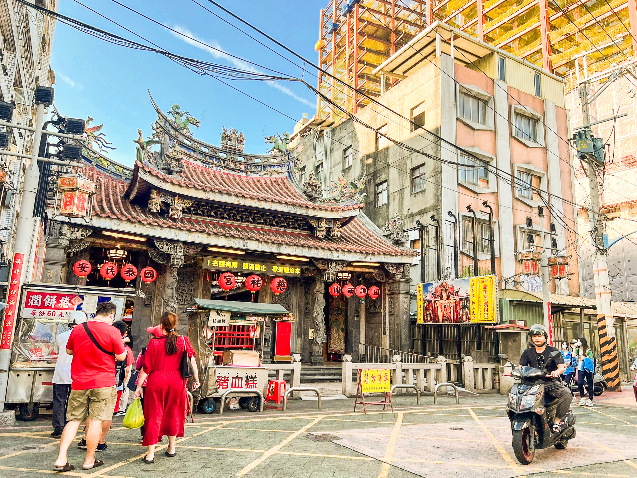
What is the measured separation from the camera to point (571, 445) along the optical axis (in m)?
6.83

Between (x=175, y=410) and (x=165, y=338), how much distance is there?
83 centimetres

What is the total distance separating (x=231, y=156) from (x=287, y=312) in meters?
9.01

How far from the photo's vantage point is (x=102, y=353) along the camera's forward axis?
5.11m

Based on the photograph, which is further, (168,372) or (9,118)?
(9,118)

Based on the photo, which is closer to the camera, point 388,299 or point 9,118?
point 9,118

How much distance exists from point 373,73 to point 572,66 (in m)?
17.9

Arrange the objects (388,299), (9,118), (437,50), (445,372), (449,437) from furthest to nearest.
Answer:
(437,50) > (388,299) > (445,372) > (9,118) > (449,437)

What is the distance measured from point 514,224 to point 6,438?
936 inches

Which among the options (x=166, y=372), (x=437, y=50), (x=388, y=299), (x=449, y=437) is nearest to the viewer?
(x=166, y=372)

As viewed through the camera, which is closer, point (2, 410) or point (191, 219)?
point (2, 410)

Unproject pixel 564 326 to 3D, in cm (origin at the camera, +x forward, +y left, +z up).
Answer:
(2034, -1103, -392)

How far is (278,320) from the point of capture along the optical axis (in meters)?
16.7

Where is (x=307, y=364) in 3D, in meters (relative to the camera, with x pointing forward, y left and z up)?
(17.02, 0.40, -4.68)

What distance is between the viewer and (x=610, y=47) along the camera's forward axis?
3303cm

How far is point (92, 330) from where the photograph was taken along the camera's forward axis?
504 centimetres

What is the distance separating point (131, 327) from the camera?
14.4m

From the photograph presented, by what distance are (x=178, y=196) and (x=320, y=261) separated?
5.29m

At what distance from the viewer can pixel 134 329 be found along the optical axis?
1445cm

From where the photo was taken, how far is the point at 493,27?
3291 cm

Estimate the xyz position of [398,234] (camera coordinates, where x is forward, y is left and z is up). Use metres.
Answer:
(18.48, -3.26, 0.18)

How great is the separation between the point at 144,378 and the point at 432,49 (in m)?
25.0

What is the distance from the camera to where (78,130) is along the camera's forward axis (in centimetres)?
856
